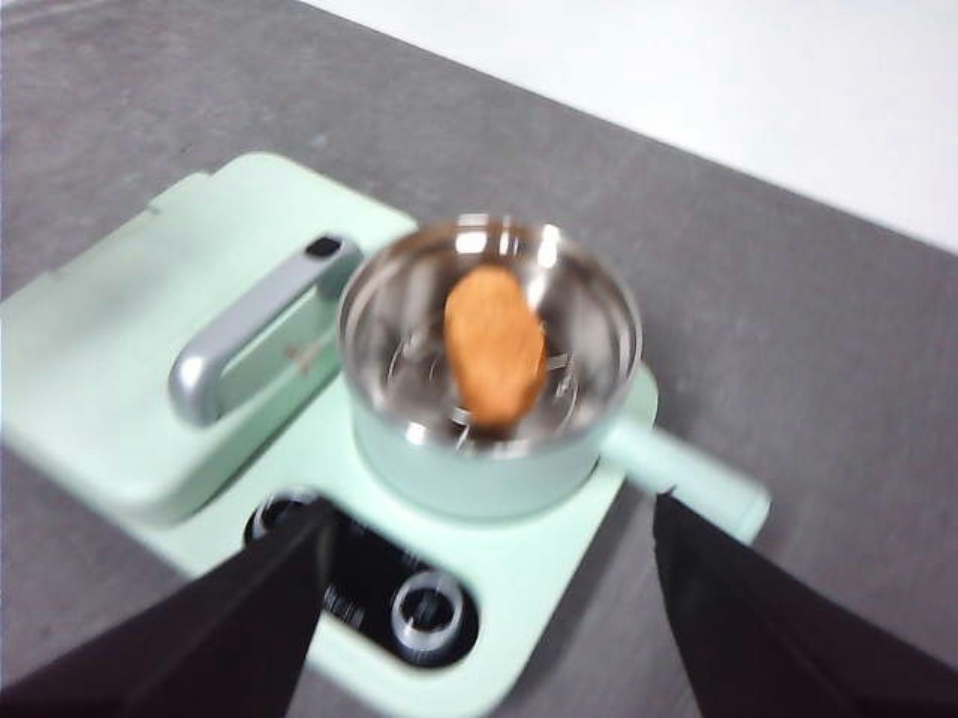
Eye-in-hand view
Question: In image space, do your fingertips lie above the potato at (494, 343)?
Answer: No.

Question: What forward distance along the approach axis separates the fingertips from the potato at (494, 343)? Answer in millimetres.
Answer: Counting only the direction the gripper points, the potato at (494, 343) is ahead of the jaw tips by 213mm.

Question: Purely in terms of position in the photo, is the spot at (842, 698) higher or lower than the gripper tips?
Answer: In the photo, the spot at (842, 698) appears lower than the gripper tips.

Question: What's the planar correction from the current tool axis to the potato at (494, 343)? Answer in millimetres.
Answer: The sideways and vertical offset from the gripper's axis to the potato at (494, 343) is 1mm right and 44mm down.

